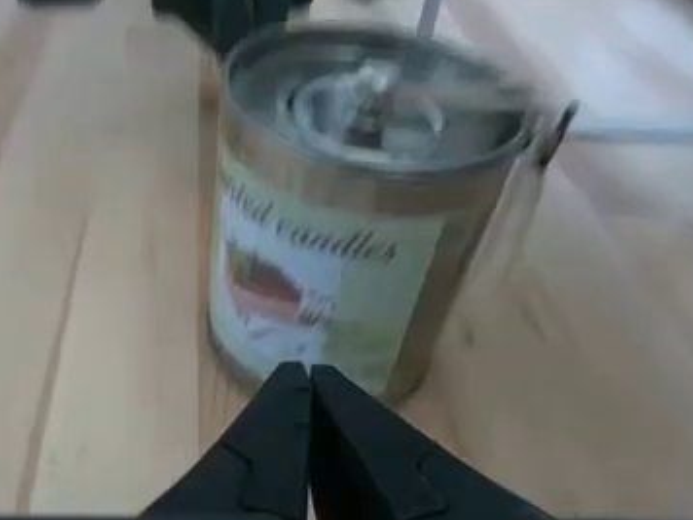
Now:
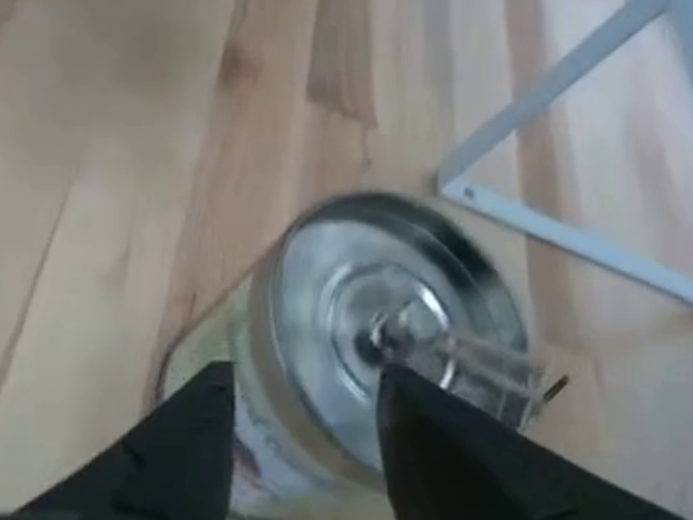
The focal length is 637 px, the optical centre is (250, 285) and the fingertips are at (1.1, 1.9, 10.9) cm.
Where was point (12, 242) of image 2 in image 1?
[45, 259]
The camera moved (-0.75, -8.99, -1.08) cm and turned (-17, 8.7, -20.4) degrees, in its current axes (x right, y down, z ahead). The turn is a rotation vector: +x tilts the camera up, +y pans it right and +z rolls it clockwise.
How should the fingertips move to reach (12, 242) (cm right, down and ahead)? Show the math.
Match in image 1: (45, 259)
Lens distortion: small
Corrected for the turn = (45, 259) rotated by (17, -8.7, 20.4) degrees = (-26, -45)
Parallax in y = -45 - 242 = -287 px
Pixels from centre = -45 - 285 = -330 px
Depth = (focal length * move down - pixels from centre * move ahead) / parallax = (637 * (-8.99) - (-330) * (-1.08)) / (-287) = (-5726.63 - 356.4) / (-287) = -6083.03 / (-287) = 21.2 cm
Right of the camera = (x - centre x) * depth / focal length = (12 - 250) * 21.2 / 637 = -7.9 cm
Down from the camera = (y - centre y) * depth / focal length = (242 - 285) * 21.2 / 637 = -1.4 cm
From the fingertips = (right, down, depth) - fingertips = (-7.9, -1.4, 21.2) - (1.1, 1.9, 10.9) = (-9.0, -3.3, 10.3) cm
Would closing now pinch that exact spot? no
